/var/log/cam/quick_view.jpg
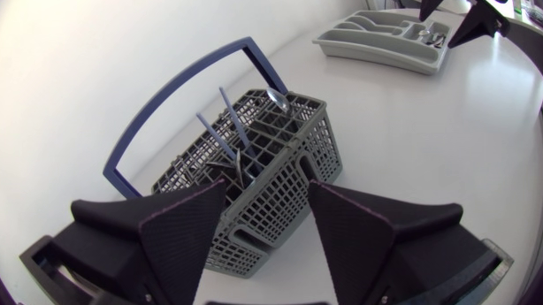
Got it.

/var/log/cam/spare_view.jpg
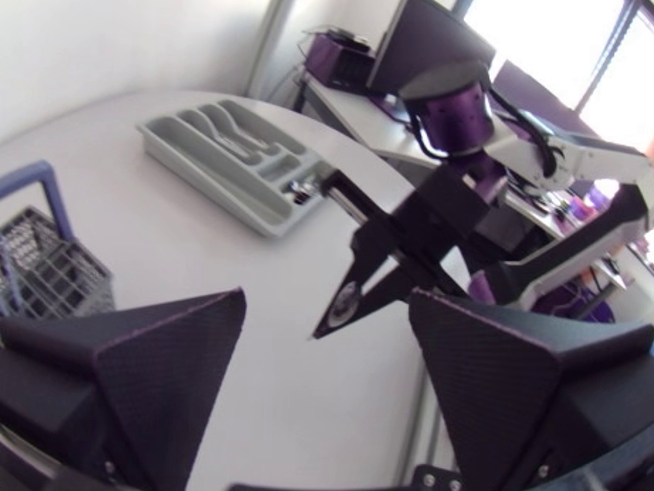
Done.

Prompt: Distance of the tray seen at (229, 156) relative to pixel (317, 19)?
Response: 149.0 centimeters

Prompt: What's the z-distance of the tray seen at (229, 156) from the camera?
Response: 54.8 centimeters

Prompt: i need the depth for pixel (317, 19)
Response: 151.2 centimeters

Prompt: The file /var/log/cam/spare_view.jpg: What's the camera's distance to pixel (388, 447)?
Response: 33.9 centimeters

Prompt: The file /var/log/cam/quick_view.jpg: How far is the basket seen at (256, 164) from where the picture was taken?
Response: 19.0 centimeters

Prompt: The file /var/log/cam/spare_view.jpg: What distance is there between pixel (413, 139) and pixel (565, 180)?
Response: 106.2 centimeters

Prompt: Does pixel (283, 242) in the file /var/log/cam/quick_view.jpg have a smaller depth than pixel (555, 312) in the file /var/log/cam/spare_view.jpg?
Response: yes

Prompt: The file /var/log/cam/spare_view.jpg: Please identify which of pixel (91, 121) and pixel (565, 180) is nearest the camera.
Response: pixel (565, 180)

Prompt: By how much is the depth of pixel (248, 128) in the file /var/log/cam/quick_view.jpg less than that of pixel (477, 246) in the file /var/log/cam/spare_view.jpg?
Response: 203.3 centimeters

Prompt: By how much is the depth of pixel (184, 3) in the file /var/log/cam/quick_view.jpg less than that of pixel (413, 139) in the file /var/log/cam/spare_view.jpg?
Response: 72.8 centimeters

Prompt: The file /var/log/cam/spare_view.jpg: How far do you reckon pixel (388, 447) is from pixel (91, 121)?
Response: 81.8 centimeters

